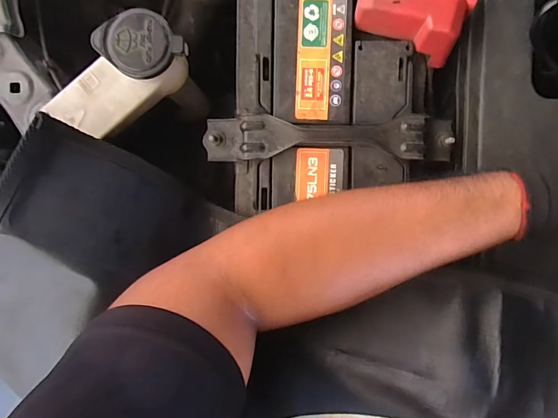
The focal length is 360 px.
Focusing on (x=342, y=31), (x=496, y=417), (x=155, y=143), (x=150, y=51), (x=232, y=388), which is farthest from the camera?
(x=155, y=143)

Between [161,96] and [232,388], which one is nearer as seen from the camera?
[232,388]

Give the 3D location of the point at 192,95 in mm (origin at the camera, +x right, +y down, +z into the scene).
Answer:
(-99, -129, 415)

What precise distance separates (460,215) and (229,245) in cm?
15.8

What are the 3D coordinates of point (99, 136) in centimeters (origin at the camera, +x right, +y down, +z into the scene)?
(-14.8, -6.0, 30.0)

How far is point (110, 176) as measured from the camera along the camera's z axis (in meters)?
0.280

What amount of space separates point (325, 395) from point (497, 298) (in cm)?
15.0

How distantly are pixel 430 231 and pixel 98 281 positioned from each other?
240 millimetres

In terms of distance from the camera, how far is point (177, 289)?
0.740 ft

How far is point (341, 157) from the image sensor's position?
317 mm

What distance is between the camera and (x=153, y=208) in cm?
29.5

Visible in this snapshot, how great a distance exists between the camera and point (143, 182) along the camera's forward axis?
292 mm

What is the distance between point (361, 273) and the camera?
0.246 meters

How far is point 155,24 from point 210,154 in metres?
0.114

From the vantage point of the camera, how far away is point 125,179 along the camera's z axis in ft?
0.930

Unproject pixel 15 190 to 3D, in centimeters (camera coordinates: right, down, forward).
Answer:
(-18.4, -1.3, 25.4)

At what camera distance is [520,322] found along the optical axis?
0.885ft

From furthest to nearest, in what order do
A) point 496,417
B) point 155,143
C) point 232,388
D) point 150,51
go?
point 155,143
point 150,51
point 496,417
point 232,388

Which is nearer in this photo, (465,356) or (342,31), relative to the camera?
(465,356)

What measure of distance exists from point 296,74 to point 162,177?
14.5cm

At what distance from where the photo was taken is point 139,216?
0.286 m

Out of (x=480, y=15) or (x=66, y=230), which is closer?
(x=66, y=230)

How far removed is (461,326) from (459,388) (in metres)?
0.044
